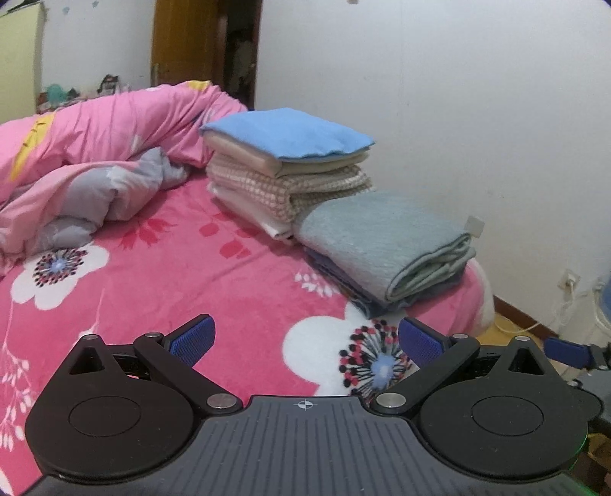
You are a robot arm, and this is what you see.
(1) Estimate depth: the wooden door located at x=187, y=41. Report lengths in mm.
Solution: Looks like 1838 millimeters.
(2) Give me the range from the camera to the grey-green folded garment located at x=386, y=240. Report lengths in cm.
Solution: Its depth is about 38.8 centimeters.
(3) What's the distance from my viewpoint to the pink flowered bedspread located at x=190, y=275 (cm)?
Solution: About 42.8 centimeters from the camera.
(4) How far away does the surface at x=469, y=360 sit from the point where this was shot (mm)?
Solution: Roughly 79 millimeters from the viewpoint.
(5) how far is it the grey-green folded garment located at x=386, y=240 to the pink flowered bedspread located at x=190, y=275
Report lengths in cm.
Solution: Best guess: 30.3 centimeters.
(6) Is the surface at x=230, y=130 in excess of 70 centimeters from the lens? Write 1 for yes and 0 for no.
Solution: 0
